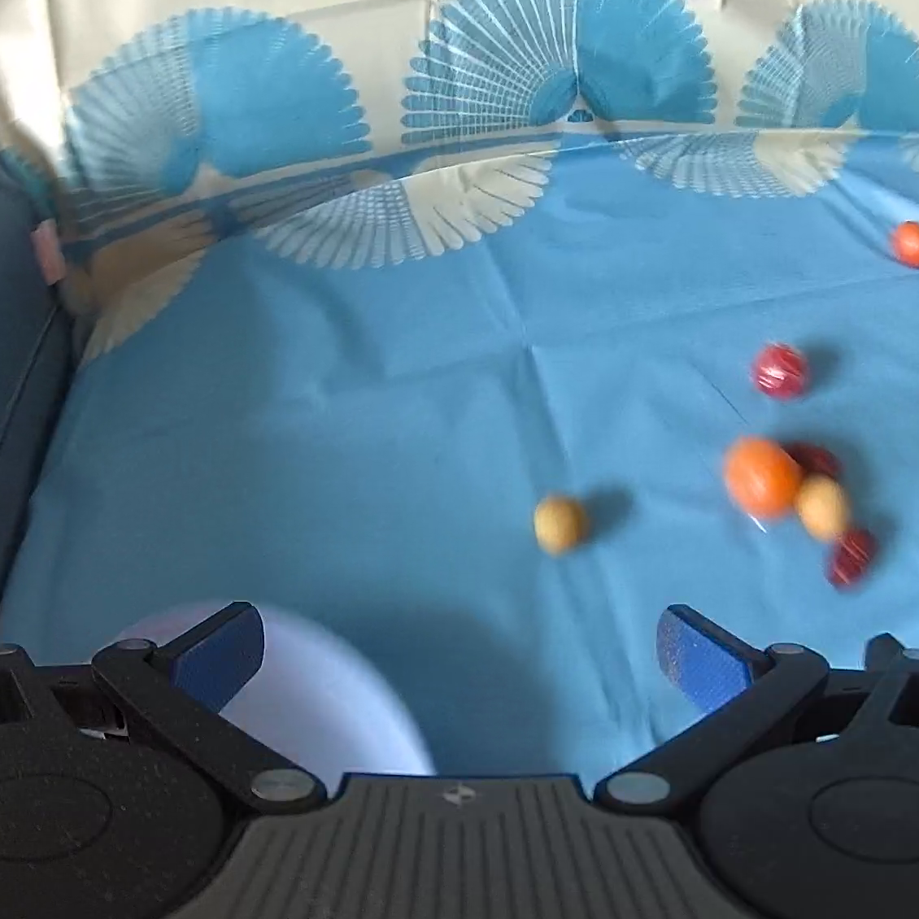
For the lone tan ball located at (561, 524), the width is 1 inch.
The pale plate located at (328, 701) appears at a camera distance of 9 inches.
